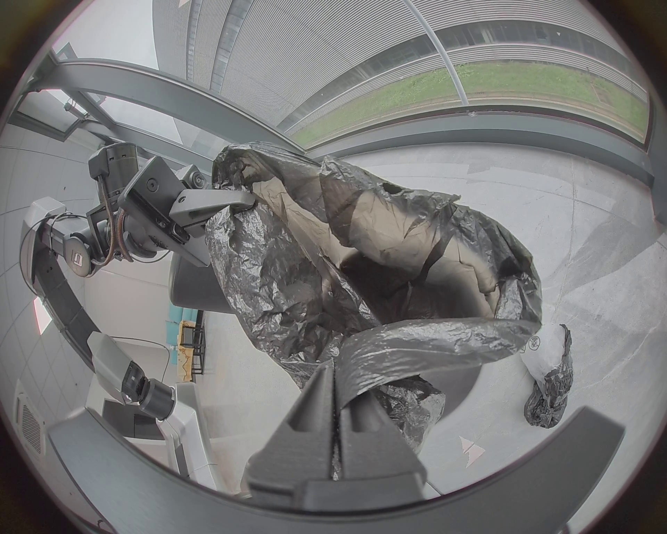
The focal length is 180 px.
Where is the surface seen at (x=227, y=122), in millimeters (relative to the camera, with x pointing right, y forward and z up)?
(-518, 661, 722)

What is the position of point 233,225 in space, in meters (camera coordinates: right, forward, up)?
(-0.065, 0.110, 0.029)

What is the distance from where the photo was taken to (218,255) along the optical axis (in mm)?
106

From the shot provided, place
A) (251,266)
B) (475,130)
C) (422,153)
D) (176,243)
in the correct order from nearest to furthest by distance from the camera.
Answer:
(251,266) < (176,243) < (475,130) < (422,153)

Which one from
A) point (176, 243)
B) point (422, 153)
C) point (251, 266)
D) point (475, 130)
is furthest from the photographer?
point (422, 153)

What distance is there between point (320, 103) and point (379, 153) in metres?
0.291

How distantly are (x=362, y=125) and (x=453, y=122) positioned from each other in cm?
35.0

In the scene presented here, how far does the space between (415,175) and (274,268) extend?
52.1cm

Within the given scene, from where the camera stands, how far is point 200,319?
3203 millimetres

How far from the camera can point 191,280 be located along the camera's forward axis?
311 millimetres

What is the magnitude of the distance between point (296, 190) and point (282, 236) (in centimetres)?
3.2

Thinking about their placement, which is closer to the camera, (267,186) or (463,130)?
(267,186)

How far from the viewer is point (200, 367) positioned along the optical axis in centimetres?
264.6

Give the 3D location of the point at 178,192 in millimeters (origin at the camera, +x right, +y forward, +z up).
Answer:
(-131, 118, 65)

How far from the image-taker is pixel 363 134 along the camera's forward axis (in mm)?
599

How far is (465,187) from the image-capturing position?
349 mm

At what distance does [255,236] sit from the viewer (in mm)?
108

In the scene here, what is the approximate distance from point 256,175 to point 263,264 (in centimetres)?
7.0

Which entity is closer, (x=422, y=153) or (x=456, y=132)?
(x=456, y=132)

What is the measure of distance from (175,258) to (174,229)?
0.856 feet

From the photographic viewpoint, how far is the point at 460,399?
0.264 metres

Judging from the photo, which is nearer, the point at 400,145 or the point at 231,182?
the point at 231,182

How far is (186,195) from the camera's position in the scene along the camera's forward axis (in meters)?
0.114
